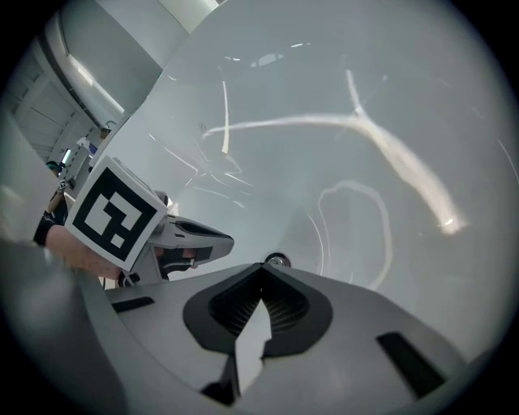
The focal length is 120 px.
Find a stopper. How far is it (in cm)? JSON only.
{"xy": [277, 260], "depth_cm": 26.8}
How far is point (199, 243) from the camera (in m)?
0.13
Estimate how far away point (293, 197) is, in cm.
25.6
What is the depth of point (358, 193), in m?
0.15
